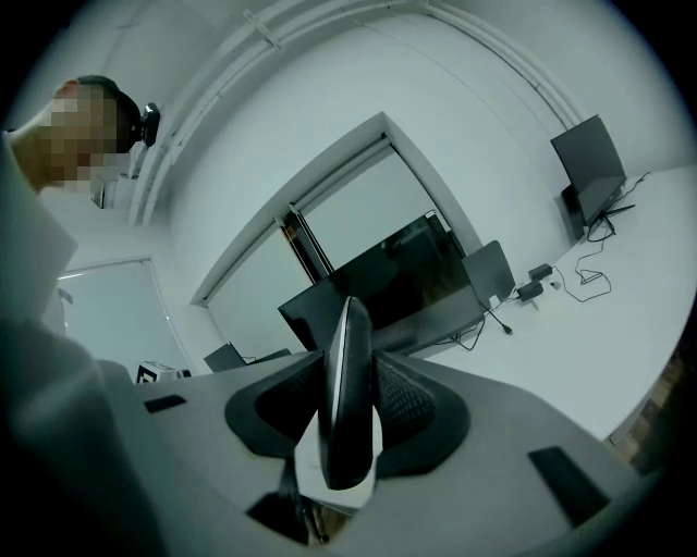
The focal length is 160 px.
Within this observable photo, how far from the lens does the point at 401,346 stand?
1.619 ft

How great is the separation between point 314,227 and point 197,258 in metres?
1.08

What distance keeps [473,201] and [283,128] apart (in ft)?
3.47

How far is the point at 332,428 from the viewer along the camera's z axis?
6.7cm

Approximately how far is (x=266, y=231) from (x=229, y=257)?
0.37 m

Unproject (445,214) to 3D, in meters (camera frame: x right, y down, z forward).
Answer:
(0.503, -0.315, 0.761)

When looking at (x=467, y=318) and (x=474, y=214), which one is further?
(x=474, y=214)

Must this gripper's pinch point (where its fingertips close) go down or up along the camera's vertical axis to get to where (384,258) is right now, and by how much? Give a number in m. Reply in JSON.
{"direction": "up", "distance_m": 0.099}

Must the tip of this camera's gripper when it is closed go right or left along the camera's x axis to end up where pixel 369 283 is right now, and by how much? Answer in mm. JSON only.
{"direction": "right", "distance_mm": 65}

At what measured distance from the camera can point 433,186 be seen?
2.263 feet

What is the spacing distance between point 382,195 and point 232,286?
1.31 meters

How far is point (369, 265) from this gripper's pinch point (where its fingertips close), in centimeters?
36.4

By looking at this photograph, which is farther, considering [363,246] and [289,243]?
[289,243]

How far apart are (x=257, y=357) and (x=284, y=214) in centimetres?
119.5

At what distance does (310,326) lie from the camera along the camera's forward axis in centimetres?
56.3

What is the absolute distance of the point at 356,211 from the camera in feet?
2.90

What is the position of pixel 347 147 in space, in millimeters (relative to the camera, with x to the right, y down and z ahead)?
(-8, -671, 738)

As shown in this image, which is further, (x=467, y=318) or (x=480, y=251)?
(x=480, y=251)

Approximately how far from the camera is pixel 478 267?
522mm

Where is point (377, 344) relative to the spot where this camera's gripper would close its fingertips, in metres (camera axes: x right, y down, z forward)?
(0.099, 0.174, 0.407)

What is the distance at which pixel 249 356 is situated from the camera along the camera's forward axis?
4.158 feet

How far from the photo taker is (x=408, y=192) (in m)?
0.79

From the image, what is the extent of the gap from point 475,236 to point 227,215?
141.3cm

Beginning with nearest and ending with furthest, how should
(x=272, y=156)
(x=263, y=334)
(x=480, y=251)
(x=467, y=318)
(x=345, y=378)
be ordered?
(x=345, y=378), (x=467, y=318), (x=480, y=251), (x=272, y=156), (x=263, y=334)

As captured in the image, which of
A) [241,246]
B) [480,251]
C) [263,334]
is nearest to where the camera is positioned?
[480,251]

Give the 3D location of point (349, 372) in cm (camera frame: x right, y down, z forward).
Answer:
(0.0, 5.6, 8.7)

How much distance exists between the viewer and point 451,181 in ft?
1.85
